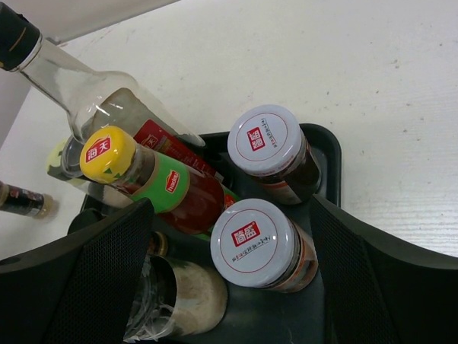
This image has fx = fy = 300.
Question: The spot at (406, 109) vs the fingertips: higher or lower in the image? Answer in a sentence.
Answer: The spot at (406, 109) is higher in the image.

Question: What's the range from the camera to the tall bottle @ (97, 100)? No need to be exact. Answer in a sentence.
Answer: The distance between the lens and the tall bottle @ (97, 100) is 20 cm.

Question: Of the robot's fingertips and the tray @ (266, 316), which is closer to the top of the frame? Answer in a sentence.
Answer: The robot's fingertips are nearer the top of the frame than the tray @ (266, 316).

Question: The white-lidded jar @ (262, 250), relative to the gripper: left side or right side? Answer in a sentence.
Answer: Relative to the end effector, the white-lidded jar @ (262, 250) falls on the right.

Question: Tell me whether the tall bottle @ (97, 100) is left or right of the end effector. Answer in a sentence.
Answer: Compared with the jaws, the tall bottle @ (97, 100) is off to the left.

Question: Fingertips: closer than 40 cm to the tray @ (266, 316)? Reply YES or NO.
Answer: YES

